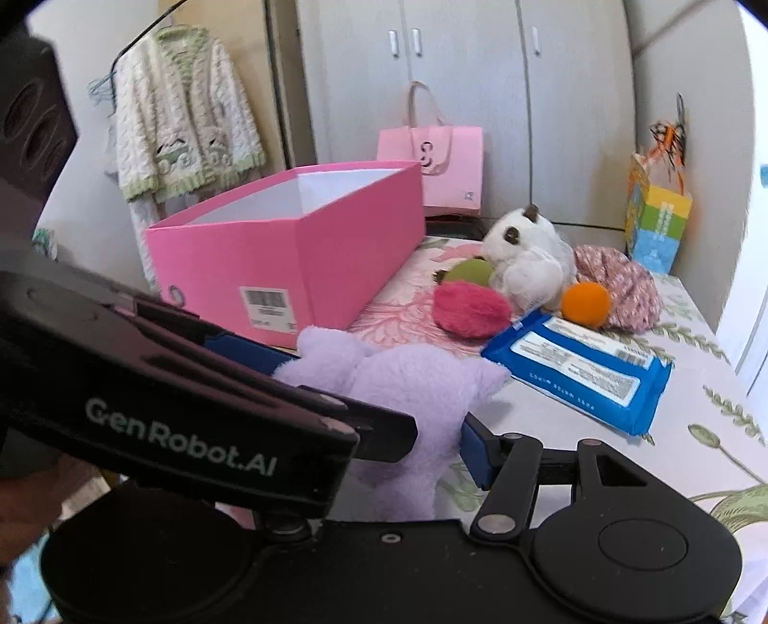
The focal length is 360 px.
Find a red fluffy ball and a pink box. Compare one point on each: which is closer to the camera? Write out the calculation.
Red fluffy ball: at (470, 310), depth ≈ 25.6 cm
Pink box: at (292, 250), depth ≈ 22.6 cm
Compare the depths: 22.6 < 25.6
Closer: pink box
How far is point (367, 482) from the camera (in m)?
0.127
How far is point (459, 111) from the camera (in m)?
0.897
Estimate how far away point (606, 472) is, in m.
0.075
